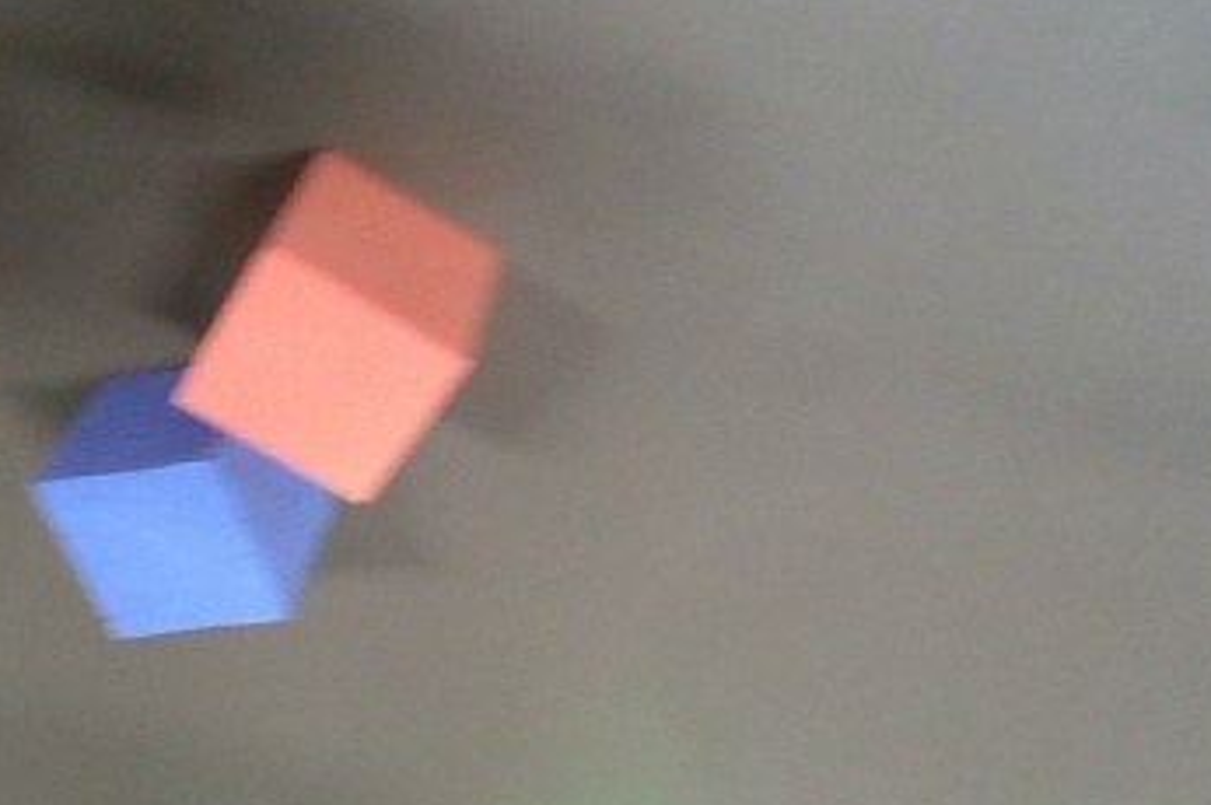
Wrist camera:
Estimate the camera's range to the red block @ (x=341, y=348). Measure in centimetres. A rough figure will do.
Approximately 36cm.
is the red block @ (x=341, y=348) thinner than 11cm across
Yes.
